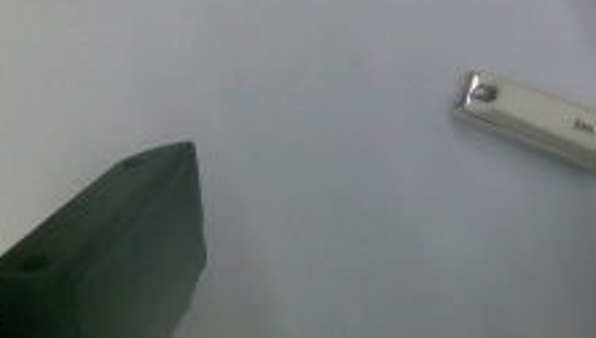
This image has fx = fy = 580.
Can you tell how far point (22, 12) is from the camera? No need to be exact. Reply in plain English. Close to 20 cm.
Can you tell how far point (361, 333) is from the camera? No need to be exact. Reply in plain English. Close to 15 cm.
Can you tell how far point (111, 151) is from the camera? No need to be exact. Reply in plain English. Close to 18 cm.
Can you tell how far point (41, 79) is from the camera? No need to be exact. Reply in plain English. Close to 19 cm.
